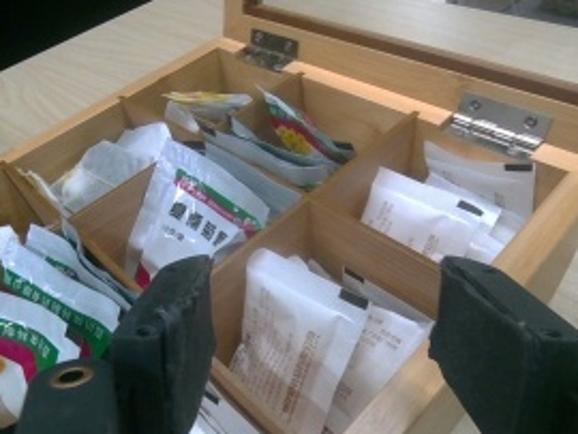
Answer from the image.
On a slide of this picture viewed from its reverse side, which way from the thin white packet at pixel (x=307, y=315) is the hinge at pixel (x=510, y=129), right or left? left
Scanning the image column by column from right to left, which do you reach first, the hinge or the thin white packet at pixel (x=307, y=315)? the hinge
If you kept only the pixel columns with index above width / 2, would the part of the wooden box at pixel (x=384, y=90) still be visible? yes
